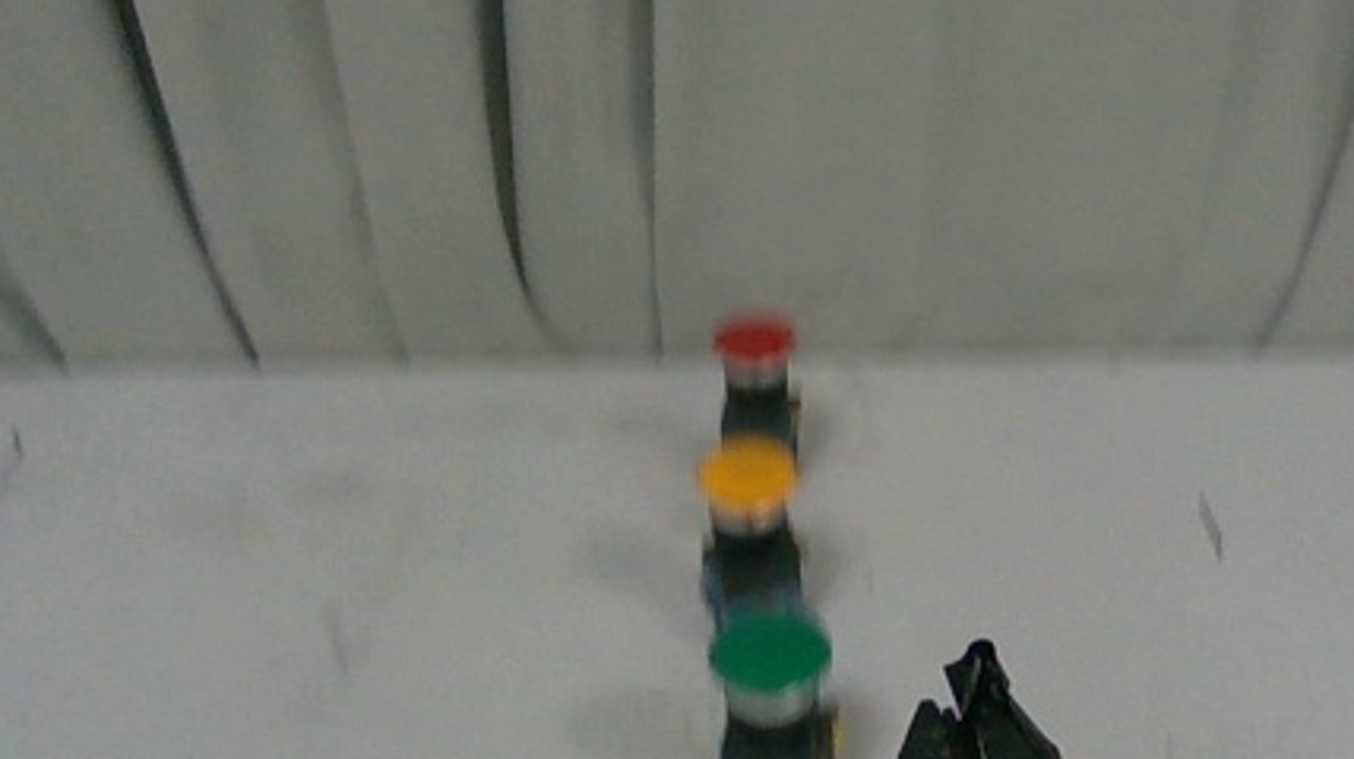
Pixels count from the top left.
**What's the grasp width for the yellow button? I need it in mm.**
Roughly 35 millimeters.

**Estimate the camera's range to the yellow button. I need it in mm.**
Roughly 474 millimeters.

